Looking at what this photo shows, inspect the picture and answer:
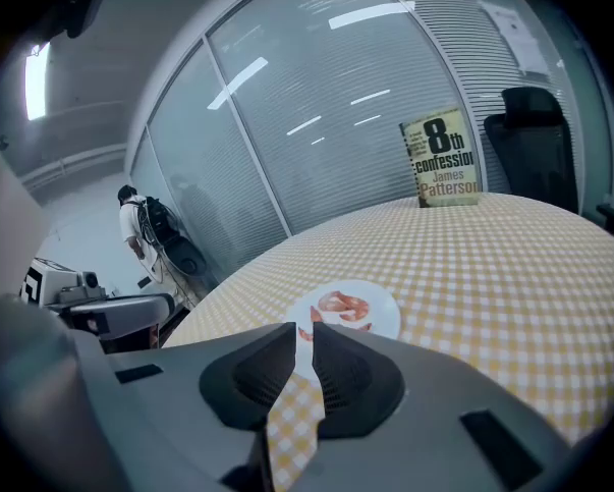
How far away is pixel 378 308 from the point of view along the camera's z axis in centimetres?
16.9

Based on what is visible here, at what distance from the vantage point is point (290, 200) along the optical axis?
0.851 metres

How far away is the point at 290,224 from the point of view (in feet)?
3.031

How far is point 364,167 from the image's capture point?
653 mm

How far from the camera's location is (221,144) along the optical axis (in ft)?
2.664

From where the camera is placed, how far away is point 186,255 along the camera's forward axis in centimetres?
122.3

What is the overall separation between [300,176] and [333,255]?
57.0cm

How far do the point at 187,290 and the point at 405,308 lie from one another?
170.6 cm

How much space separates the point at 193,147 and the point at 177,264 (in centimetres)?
98.5

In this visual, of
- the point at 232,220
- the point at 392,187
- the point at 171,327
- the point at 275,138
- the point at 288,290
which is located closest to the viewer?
the point at 288,290

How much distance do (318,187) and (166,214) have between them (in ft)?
4.643

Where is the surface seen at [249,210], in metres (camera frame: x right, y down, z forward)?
(-0.376, -0.236, 0.971)

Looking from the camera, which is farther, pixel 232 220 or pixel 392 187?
pixel 232 220

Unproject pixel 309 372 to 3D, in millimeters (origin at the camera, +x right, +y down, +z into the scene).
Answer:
(2, 130, 133)

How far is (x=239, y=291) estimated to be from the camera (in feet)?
1.255

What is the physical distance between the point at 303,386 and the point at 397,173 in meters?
0.797

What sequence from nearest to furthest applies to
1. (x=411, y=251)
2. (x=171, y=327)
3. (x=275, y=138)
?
(x=411, y=251) < (x=275, y=138) < (x=171, y=327)

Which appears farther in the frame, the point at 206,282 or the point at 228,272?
the point at 206,282

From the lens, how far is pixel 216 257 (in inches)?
52.41

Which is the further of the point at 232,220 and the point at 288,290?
the point at 232,220

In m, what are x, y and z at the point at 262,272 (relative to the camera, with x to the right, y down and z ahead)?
(-0.133, 0.079, 0.445)

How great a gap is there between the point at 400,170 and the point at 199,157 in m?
1.292

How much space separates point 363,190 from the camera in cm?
70.5
